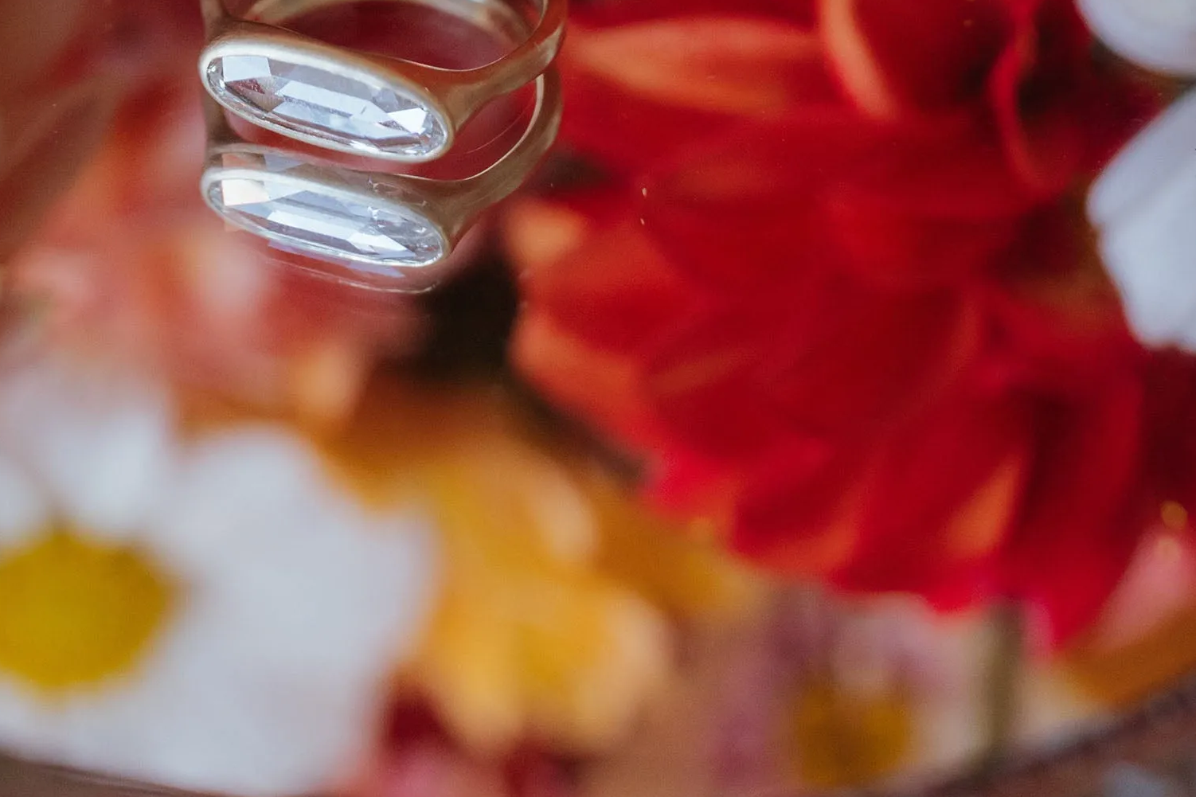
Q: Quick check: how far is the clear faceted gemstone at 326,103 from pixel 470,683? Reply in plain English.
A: The distance separating the clear faceted gemstone at 326,103 and pixel 470,683 is roughly 4 cm.
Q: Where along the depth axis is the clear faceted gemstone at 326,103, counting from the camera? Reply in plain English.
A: Relative to the camera, the clear faceted gemstone at 326,103 sits at a depth of 21 cm.
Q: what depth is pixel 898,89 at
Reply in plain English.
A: The camera depth at pixel 898,89 is 21 cm.
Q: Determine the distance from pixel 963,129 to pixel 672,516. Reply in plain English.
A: The 3D distance between pixel 963,129 and pixel 672,516 comes to 3 cm.
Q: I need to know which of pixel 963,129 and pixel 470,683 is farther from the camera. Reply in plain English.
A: Between pixel 963,129 and pixel 470,683, the greater distance from the camera belongs to pixel 963,129.
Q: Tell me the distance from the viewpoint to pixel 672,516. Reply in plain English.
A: The z-distance from the camera to pixel 672,516 is 18 cm.
